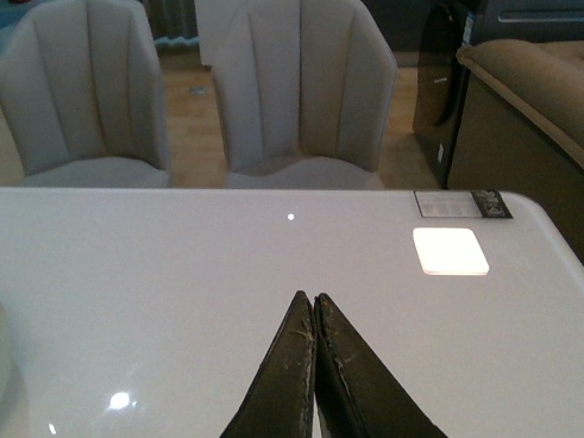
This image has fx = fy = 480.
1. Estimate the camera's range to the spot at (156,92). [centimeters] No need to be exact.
~124 cm.
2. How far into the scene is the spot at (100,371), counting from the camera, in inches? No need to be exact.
~19 in.
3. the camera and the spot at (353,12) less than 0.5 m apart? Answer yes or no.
No.
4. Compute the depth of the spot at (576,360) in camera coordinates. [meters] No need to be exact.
~0.53 m.
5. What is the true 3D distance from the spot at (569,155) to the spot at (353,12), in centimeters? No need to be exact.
~62 cm.
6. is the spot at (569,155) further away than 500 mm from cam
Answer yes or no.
Yes.
